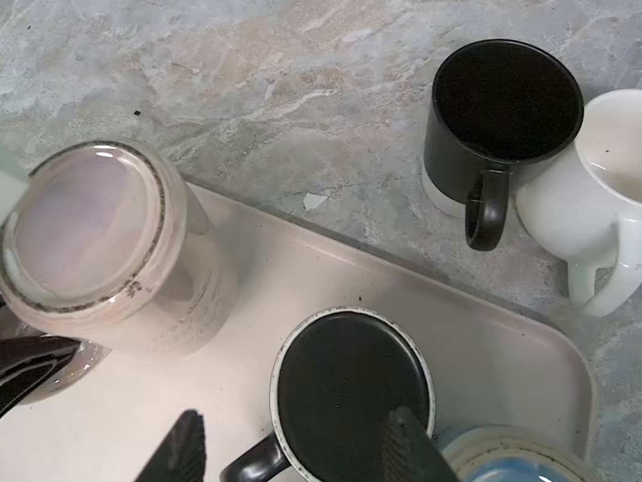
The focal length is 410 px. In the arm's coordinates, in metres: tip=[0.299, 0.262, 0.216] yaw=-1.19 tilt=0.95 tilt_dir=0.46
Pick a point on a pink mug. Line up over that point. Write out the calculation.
Pink mug: at (110, 243)
Spot straight below the gripper: (315, 433)
Gap right in the picture ≈ -0.081 m
Gap up in the picture ≈ 0.065 m
Picture right, in the arm's axes = (cos(yaw), sin(yaw)) = (cos(-1.19), sin(-1.19)) = (0.372, -0.928)
Picture up, in the arm's axes = (-sin(yaw), cos(yaw)) = (0.928, 0.372)
Move = gap right × picture right + gap up × picture up = -0.081 × (0.372, -0.928) + 0.065 × (0.928, 0.372) = (0.030, 0.099) m
New position = tip + move = (0.299, 0.262) + (0.030, 0.099) = (0.329, 0.361) m
Length of the move = √(0.030² + 0.099²) = 0.103 m
Lined up before the move (within 0.02 m)? 0.103 ≥ 0.02, so no
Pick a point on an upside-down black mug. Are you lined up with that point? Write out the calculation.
Upside-down black mug: at (350, 394)
Spot straight below the gripper: (315, 433)
Gap right in the picture ≈ 0.017 m
Gap up in the picture ≈ 0.016 m
Picture right, in the arm's axes = (cos(yaw), sin(yaw)) = (cos(-1.19), sin(-1.19)) = (0.372, -0.928)
Picture up, in the arm's axes = (-sin(yaw), cos(yaw)) = (0.928, 0.372)
Move = gap right × picture right + gap up × picture up = 0.017 × (0.372, -0.928) + 0.016 × (0.928, 0.372) = (0.021, -0.010) m
New position = tip + move = (0.299, 0.262) + (0.021, -0.010) = (0.320, 0.252) m
Length of the move = √(0.021² + (-0.010)²) = 0.023 m
Lined up (within 0.02 m)? 0.023 ≥ 0.02, so no
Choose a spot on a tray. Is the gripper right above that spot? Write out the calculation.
Tray: at (501, 344)
Spot straight below the gripper: (315, 433)
Gap right in the picture ≈ 0.129 m
Gap up in the picture ≈ 0.053 m
Picture right, in the arm's axes = (cos(yaw), sin(yaw)) = (cos(-1.19), sin(-1.19)) = (0.372, -0.928)
Picture up, in the arm's axes = (-sin(yaw), cos(yaw)) = (0.928, 0.372)
Move = gap right × picture right + gap up × picture up = 0.129 × (0.372, -0.928) + 0.053 × (0.928, 0.372) = (0.097, -0.100) m
New position = tip + move = (0.299, 0.262) + (0.097, -0.100) = (0.396, 0.162) m
Length of the move = √(0.097² + (-0.100)²) = 0.139 m
Lined up (within 0.02 m)? 0.139 ≥ 0.02, so no
